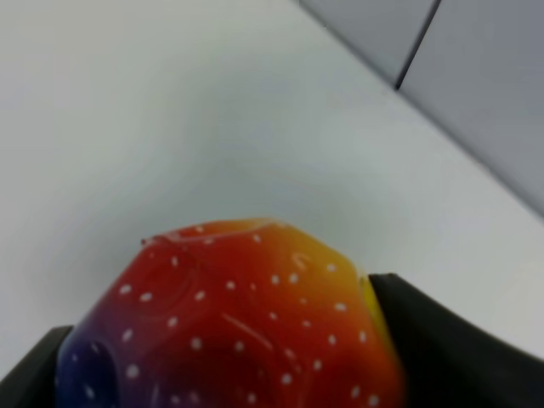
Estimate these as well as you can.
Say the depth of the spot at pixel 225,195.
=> 0.293 m
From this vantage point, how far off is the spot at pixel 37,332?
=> 0.250 m
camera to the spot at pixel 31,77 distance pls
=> 0.313 m
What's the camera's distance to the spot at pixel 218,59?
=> 0.335 m
